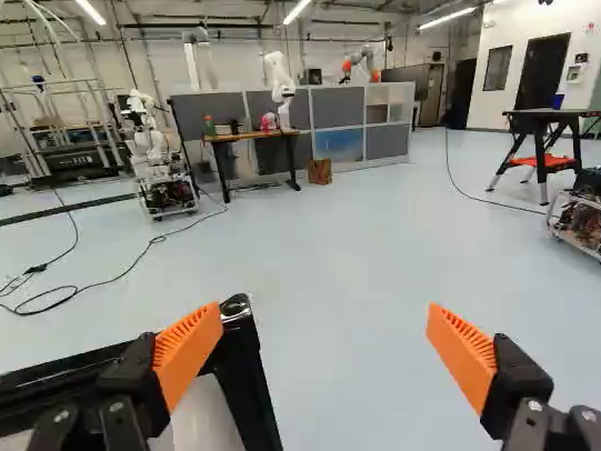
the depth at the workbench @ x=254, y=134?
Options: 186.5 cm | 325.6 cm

325.6 cm

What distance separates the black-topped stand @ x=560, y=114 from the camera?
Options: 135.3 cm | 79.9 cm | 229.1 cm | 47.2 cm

229.1 cm

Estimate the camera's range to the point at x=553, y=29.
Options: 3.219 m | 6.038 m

6.038 m

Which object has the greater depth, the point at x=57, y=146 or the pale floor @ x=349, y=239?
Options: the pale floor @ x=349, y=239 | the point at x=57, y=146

the point at x=57, y=146

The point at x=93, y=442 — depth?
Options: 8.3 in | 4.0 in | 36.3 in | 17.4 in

4.0 in

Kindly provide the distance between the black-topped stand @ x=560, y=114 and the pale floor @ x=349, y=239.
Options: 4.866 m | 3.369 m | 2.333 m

2.333 m

